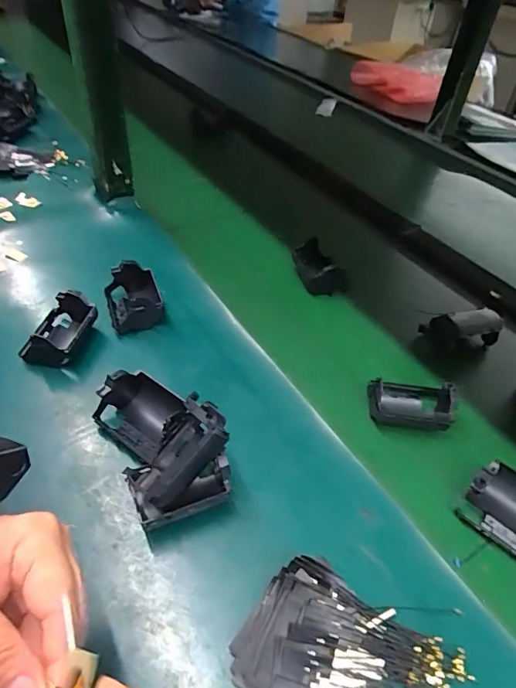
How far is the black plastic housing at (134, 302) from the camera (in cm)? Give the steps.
Endpoints: (123, 260), (141, 331)
True size ~ 7.6 cm
Size in pixels = sqrt((141 - 123)**2 + (331 - 260)**2) = 73 px
Focal length ~ 450 px
Depth = focal length * true size / size in pixels = 450 * 7.6 / 73 = 46.8 cm
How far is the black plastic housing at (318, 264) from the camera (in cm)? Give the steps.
Endpoints: (303, 242), (343, 292)
True size ~ 7.8 cm
Size in pixels = sqrt((343 - 303)**2 + (292 - 242)**2) = 64 px
Depth = focal length * true size / size in pixels = 450 * 7.8 / 64 = 54.8 cm
